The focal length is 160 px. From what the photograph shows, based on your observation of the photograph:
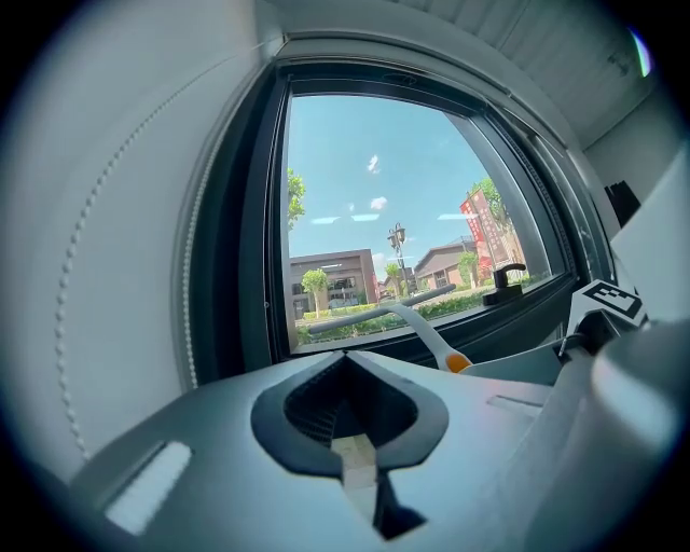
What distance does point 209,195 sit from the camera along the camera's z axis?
13.6cm

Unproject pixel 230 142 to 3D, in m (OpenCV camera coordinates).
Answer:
(-0.153, -0.175, 0.156)

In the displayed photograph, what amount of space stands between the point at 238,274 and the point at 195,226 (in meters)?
0.064

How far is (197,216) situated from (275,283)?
0.358 ft

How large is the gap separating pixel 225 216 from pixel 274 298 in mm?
106

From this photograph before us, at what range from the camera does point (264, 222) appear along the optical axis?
0.166m

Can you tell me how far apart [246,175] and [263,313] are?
6.91 inches

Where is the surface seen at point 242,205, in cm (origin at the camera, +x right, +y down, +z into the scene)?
(-12.0, -8.0, 16.6)

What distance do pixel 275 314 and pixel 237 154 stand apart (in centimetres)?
21.2

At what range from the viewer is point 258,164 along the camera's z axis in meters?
0.178

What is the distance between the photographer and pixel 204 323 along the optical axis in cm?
11.4

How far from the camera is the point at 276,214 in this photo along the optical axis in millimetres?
194

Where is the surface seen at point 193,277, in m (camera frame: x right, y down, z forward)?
(-0.134, 0.004, 0.115)

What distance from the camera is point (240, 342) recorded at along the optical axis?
0.137 m

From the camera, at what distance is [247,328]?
13.9 centimetres

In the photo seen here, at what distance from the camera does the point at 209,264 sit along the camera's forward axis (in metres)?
0.126

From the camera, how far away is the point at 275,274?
18.0 cm
